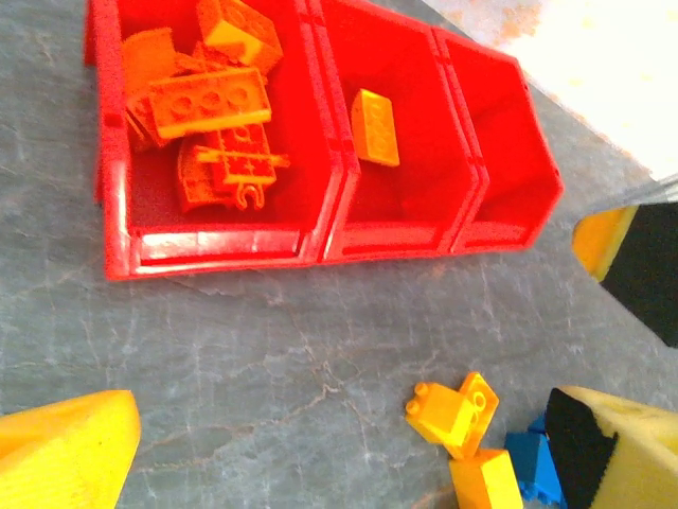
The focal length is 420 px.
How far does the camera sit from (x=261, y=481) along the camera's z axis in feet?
0.779

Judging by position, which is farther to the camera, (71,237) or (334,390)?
(334,390)

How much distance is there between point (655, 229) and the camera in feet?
0.526

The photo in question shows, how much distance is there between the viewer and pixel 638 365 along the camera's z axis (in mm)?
507

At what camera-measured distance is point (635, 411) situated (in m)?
0.076

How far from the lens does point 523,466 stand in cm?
32.5

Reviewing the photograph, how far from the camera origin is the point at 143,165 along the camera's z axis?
0.252m

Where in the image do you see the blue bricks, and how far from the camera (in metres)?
(535,473), 0.314 metres

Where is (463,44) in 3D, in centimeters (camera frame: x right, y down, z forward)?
(11.0, -17.9, 35.1)

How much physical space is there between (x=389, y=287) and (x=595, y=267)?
0.171m

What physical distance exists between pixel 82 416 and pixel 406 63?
1.120 ft

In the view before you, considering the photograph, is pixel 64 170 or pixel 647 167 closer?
pixel 64 170

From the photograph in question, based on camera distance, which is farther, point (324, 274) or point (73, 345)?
point (324, 274)

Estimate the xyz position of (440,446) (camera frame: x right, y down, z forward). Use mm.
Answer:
(80, 144, 312)

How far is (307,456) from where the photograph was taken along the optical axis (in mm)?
256

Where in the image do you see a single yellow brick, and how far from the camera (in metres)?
(376,127), 0.344 metres

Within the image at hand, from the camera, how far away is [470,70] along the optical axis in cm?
38.2

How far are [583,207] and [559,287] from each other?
15.9 centimetres

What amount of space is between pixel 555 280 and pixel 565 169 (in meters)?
0.187
